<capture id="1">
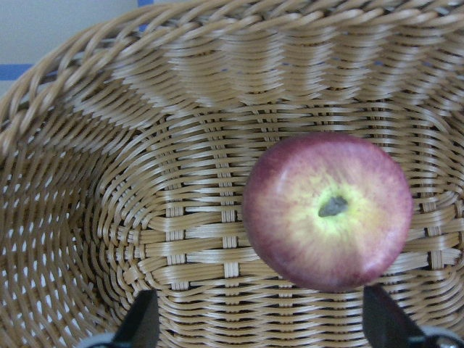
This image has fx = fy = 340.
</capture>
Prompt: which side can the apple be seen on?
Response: Right

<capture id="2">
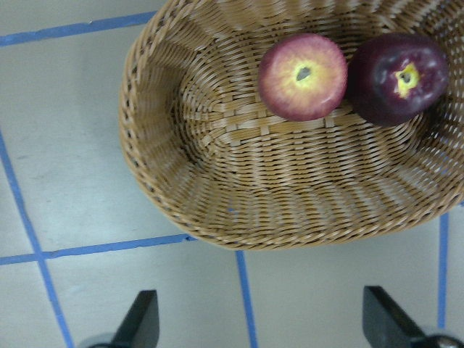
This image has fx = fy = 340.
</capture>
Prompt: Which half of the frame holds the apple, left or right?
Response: Right

